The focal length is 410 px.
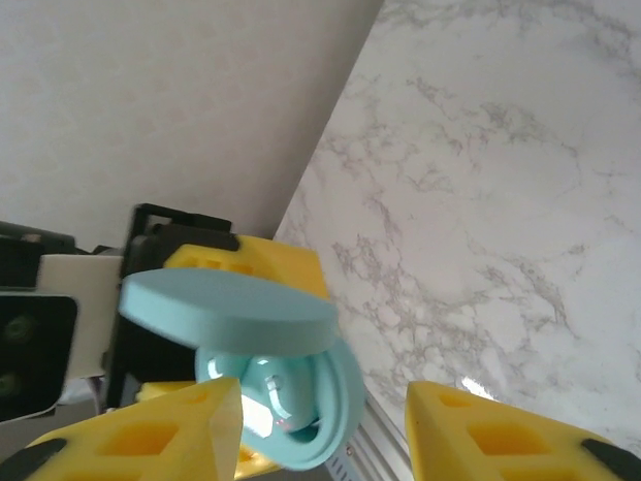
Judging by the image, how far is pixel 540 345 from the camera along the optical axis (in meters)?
0.373

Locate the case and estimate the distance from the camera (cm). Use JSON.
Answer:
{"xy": [332, 404], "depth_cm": 10.2}

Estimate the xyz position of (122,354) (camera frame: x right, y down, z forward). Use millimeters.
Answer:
(-80, 46, 163)

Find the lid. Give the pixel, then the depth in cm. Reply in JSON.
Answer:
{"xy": [223, 312], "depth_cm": 8.1}

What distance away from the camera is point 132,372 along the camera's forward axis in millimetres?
160

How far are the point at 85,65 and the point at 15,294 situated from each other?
539mm

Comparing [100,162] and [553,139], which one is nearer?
[553,139]

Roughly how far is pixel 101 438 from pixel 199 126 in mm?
663

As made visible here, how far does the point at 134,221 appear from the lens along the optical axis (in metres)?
0.177

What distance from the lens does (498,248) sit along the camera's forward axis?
16.69 inches

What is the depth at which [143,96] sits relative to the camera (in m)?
0.604

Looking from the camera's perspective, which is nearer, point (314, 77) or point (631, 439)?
point (631, 439)

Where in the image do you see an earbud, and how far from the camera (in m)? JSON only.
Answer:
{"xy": [269, 388], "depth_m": 0.107}

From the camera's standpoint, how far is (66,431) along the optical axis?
6.6cm

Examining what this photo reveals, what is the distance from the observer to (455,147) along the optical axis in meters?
0.492

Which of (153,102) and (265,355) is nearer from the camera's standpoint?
(265,355)

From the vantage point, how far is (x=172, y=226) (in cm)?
15.4

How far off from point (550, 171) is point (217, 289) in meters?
0.400

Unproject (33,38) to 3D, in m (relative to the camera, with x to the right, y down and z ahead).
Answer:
(-0.358, -0.252, 0.507)

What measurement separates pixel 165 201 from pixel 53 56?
0.259 meters
